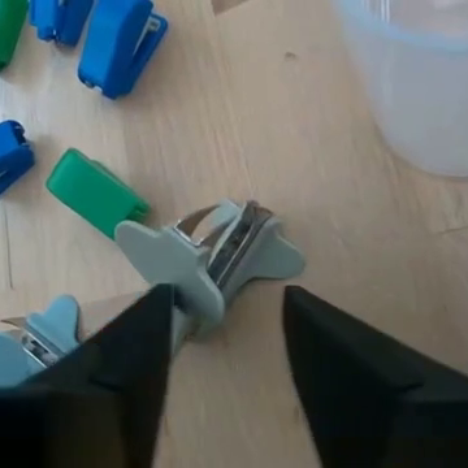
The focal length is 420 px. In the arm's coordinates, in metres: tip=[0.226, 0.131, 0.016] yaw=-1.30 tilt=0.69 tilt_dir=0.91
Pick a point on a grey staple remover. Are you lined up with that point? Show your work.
Grey staple remover: at (215, 254)
Where the gripper would land if lowered vertically: (269, 306)
Error right in the image ≈ -0.010 m
Error up in the image ≈ 0.015 m
Image right, in the arm's axes = (cos(yaw), sin(yaw)) = (cos(-1.30), sin(-1.30)) = (0.267, -0.964)
Image up, in the arm's axes = (-sin(yaw), cos(yaw)) = (0.964, 0.267)
Move = error right × image right + error up × image up = -0.010 × (0.267, -0.964) + 0.015 × (0.964, 0.267) = (0.012, 0.014) m
Target = tip + move = (0.226, 0.131) + (0.012, 0.014) = (0.238, 0.145) m
Length of the move = √(0.012² + 0.014²) = 0.018 m
Lined up (within 0.02 m)? 0.018 < 0.02, so yes
